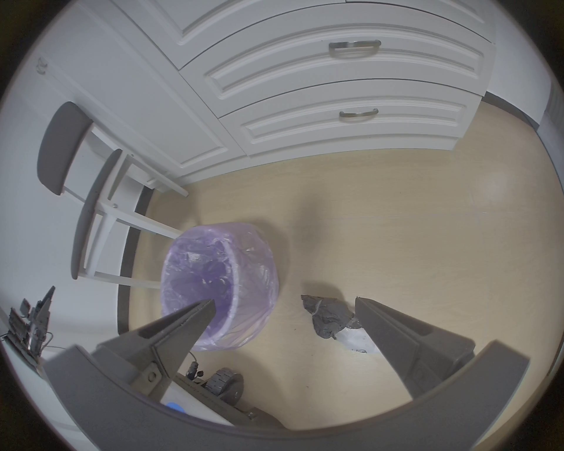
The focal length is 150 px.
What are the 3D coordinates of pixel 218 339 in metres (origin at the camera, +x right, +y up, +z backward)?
(-0.100, -0.179, -0.197)

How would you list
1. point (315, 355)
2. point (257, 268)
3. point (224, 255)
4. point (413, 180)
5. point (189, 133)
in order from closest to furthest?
1. point (257, 268)
2. point (224, 255)
3. point (315, 355)
4. point (413, 180)
5. point (189, 133)

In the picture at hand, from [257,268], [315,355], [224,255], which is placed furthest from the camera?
[315,355]

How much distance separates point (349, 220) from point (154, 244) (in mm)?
1041

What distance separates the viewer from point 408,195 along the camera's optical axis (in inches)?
14.80

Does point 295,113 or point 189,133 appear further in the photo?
point 189,133

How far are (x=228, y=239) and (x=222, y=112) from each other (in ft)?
1.268

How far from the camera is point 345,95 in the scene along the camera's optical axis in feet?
0.968

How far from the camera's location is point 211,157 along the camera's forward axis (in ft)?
1.855

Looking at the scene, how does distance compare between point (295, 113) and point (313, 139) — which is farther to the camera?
point (313, 139)

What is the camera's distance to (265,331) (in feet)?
1.316

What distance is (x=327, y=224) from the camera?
442 mm

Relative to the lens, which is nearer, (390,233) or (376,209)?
(390,233)

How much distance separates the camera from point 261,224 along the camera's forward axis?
1.721ft

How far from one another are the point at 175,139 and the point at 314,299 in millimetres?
695

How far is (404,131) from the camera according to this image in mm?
345

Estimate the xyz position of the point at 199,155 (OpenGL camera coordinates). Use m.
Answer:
(-0.342, 0.295, -0.552)

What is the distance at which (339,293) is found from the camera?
37.0 cm

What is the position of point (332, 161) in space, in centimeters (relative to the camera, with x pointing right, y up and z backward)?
(18.0, 22.8, -50.4)

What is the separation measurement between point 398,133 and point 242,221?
0.610 m

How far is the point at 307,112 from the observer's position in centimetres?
36.3

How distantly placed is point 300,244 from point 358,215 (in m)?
0.192

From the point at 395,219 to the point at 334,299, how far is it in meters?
0.285
